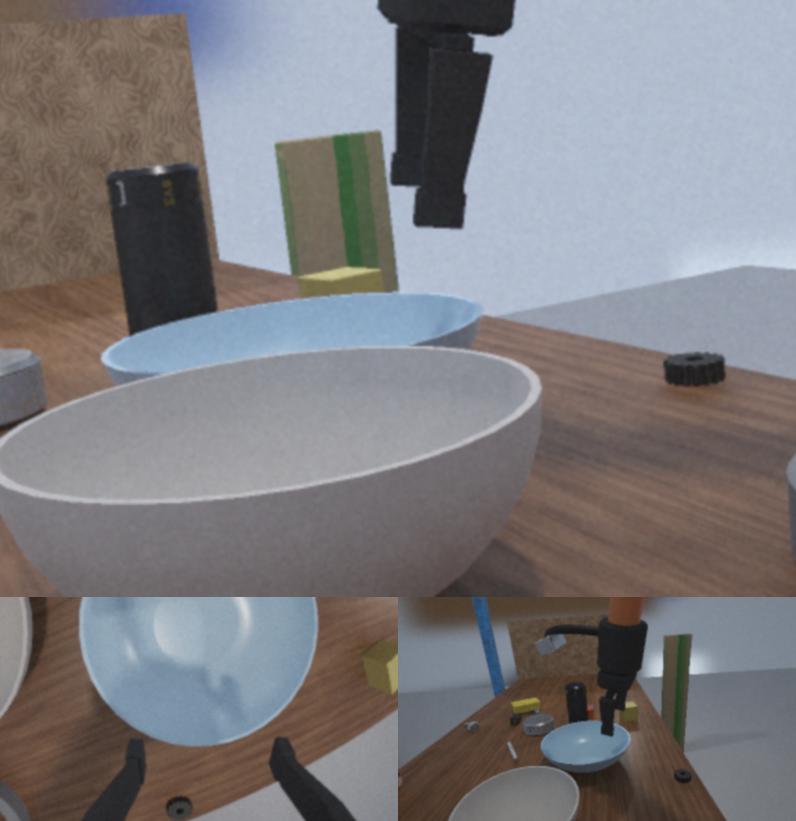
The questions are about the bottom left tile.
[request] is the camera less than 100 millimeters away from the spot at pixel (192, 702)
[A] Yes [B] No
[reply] [B]
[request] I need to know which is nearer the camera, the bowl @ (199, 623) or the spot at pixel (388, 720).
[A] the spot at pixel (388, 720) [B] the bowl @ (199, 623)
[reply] [B]
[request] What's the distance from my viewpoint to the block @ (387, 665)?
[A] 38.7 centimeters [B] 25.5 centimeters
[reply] [B]
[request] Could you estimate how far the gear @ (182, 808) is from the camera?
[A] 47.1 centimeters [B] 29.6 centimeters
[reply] [B]
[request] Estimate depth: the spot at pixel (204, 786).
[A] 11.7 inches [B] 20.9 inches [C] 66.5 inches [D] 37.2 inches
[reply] [A]
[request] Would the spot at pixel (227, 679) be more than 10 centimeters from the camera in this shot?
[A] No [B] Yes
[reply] [B]
